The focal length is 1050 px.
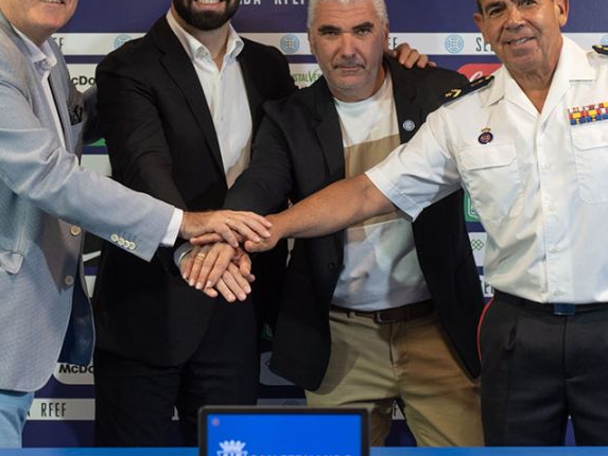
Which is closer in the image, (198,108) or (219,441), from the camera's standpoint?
(219,441)

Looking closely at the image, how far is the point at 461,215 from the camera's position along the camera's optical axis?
10.1 ft

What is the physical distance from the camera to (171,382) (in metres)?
3.08

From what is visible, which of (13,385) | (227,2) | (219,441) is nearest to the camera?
(219,441)

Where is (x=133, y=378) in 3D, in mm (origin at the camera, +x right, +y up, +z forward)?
(-499, -439, 3060)

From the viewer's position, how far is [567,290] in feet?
8.44

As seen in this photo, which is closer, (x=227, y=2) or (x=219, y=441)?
(x=219, y=441)

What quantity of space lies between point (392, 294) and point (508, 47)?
797 millimetres

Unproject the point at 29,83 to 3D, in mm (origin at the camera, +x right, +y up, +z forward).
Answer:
(-675, 356, 2555)

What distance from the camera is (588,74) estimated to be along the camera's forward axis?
8.78 ft

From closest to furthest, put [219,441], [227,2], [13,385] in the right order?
[219,441], [13,385], [227,2]

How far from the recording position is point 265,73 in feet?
10.5

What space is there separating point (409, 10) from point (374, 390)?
4.15 feet

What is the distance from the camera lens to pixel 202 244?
282 centimetres

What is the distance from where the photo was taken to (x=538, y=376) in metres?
2.61

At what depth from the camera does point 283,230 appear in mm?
2859

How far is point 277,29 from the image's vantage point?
11.4 feet

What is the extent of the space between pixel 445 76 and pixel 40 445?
1.91 meters

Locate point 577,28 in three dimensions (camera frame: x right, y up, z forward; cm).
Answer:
(91, 66, 347)

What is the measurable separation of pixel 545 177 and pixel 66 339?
4.37ft

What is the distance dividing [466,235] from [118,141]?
106 cm

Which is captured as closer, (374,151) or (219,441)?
(219,441)

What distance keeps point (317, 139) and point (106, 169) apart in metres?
0.86
